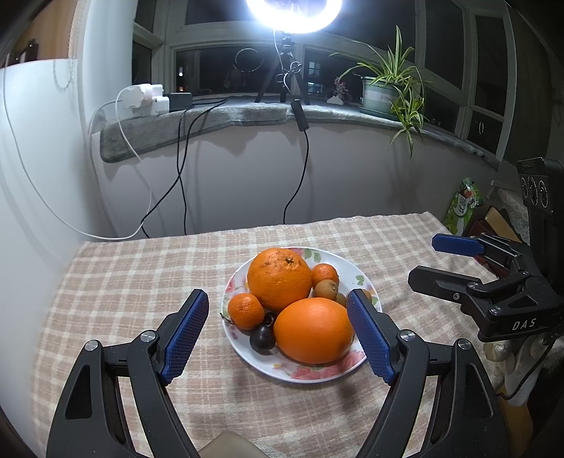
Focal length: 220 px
(1) So how far is the floral plate at column 356, row 271 from the checked worktop at column 141, row 282? [cm] A rough figure will do. Digits only.
Solution: 30
(2) depth from camera for the dark plum at column 263, row 338
[cm] A rough figure will do. Digits only.
Solution: 18
(3) What distance is the floral plate at column 356, row 271 from the camera at? [cm] A rough figure will do. Digits only.
Solution: 27
(4) From the camera, how far is the checked worktop at column 141, row 282? [cm] A rough figure will do. Digits only.
Solution: 27
